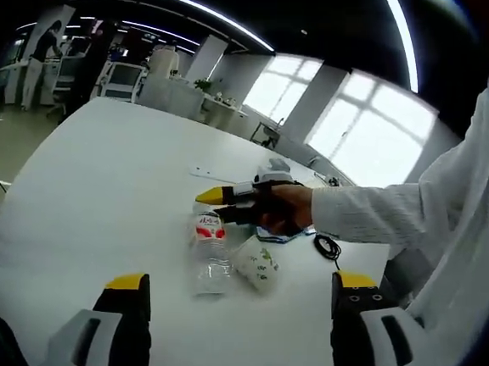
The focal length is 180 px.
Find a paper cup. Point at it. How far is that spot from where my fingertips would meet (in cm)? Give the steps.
Where the fingertips would meet: at (237, 266), depth ≈ 12.4 cm
Paper cup: at (257, 265), depth ≈ 25.8 cm
Forward = object depth − fingertip depth = 25.8 − 12.4 = 13.4 cm
Right of the fingertips ≈ 2.7 cm
Down from the fingertips ≈ 5.3 cm
Distance = √(forward² + right² + down²) = √(13.4² + 2.7² + 5.3²) = 14.7 cm
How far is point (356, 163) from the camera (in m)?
2.19
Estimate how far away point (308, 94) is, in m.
2.79
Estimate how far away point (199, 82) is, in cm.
297.3
